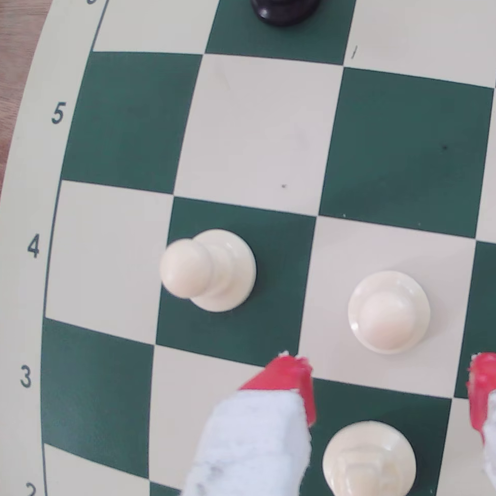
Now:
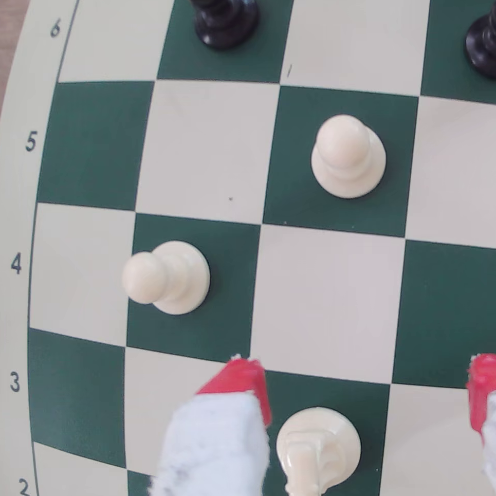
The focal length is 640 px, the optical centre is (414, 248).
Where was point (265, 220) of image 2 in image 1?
[322, 212]
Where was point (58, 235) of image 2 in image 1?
[85, 216]
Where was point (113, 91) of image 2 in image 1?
[155, 63]
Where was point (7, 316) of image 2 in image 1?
[20, 303]
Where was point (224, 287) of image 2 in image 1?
[272, 284]
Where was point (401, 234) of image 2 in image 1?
[471, 235]
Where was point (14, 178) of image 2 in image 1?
[37, 153]
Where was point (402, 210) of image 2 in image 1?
[473, 209]
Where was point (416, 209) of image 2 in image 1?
[488, 208]
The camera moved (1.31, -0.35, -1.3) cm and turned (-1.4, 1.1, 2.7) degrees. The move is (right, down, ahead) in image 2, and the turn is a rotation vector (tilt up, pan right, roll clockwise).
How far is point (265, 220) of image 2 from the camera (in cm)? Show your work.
In image 1: (322, 212)
Lens distortion: small
Corrected for the turn = (322, 212) rotated by (1.4, -1.1, -2.7) degrees = (307, 201)
Parallax in x = 307 - 265 = 42 px
Pixels from centre = 307 - 414 = -107 px
Depth = (focal length * move right - pixels from centre * move ahead) / parallax = (640 * 1.31 - (-107) * (-1.3)) / 42 = (838.4 - 139.1) / 42 = 699.3 / 42 = 16.6 cm
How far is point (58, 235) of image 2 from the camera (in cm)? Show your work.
In image 1: (85, 216)
Lens distortion: too large to triangulate
Estimated depth ~ 15.5 cm
